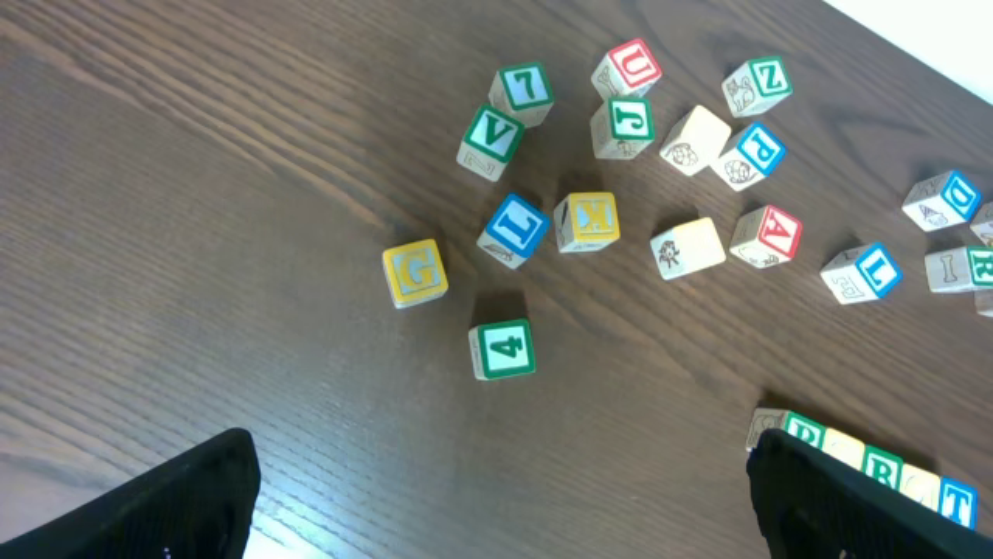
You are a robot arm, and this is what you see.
- The yellow-topped cube at (x=411, y=261) sideways from the fingers: how far? Round it.
- Best guess: 0.05 meters left.
- how far sideways is the yellow-faced block at (x=854, y=449) from the tool tip
Round it.
- 0.22 meters right, roughly.
- How far is the green-lettered cube at (x=501, y=348) from the end of the gripper fingers? Round it.
- 0.18 meters, roughly.
